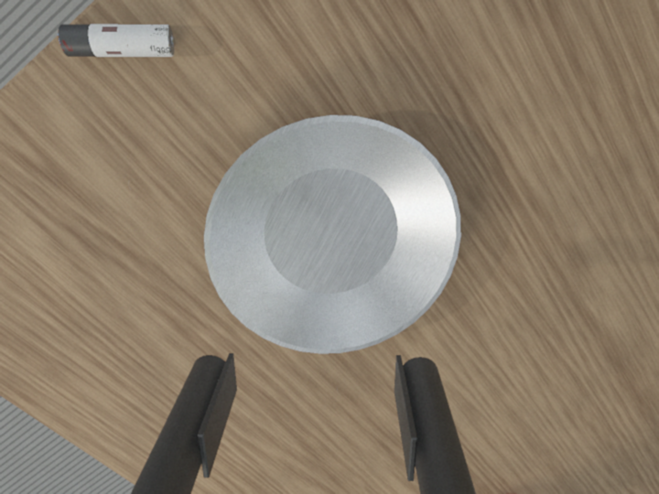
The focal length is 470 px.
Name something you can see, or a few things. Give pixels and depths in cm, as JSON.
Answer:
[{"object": "plate", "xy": [332, 234], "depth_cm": 28.4}, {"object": "battery", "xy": [116, 40], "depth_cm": 22.0}]

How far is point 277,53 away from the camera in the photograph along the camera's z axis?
24.3 cm

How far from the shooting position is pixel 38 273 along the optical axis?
0.277 metres

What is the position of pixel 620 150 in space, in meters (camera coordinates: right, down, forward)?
(0.179, -0.060, 0.287)

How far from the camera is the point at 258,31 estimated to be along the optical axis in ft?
0.782

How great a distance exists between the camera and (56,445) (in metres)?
1.336

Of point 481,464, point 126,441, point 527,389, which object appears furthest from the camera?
point 481,464

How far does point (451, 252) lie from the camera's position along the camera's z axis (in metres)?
0.276

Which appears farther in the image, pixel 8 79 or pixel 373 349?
pixel 8 79

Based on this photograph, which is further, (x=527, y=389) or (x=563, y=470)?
(x=563, y=470)

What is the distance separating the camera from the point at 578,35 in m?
0.257

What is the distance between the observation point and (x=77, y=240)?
0.271 m

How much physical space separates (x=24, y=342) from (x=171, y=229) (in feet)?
0.405

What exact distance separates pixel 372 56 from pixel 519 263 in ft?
0.546

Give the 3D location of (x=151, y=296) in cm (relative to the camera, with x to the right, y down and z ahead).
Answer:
(-11.1, 3.1, 29.1)

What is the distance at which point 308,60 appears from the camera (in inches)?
9.71

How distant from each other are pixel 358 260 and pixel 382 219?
0.100 ft
